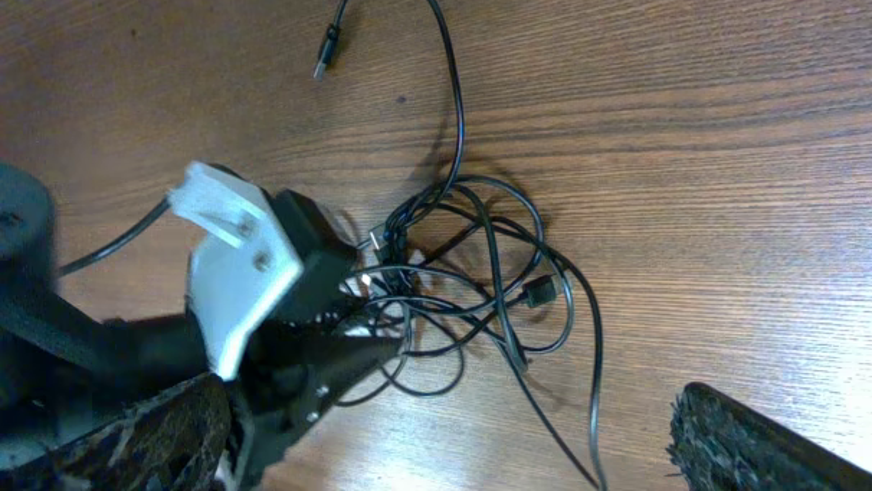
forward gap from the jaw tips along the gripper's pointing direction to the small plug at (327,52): 0.245 metres
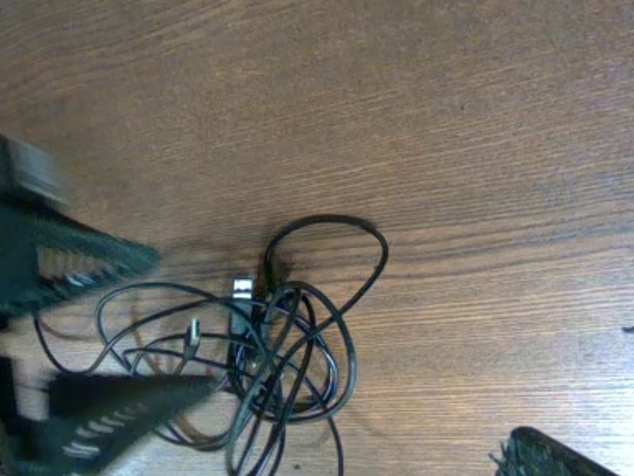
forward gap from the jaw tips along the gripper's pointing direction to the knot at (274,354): 0.223 metres
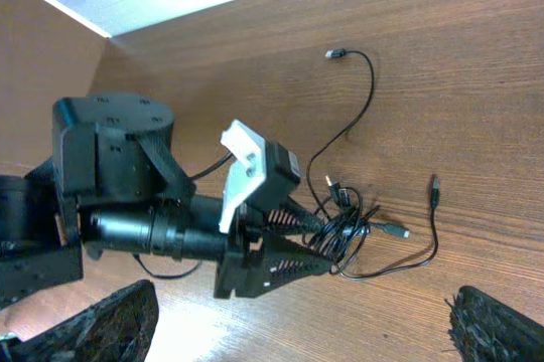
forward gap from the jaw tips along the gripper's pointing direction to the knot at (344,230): 0.249 metres
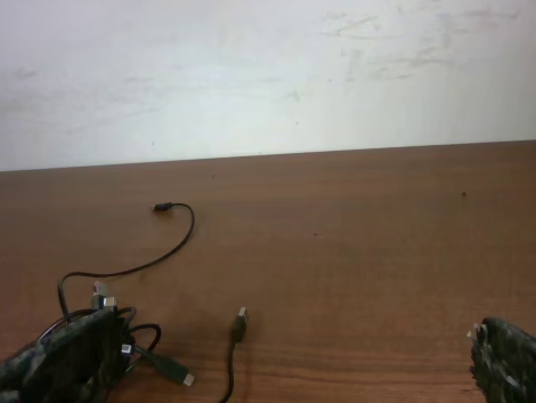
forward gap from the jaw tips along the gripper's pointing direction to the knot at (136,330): 0.180 metres
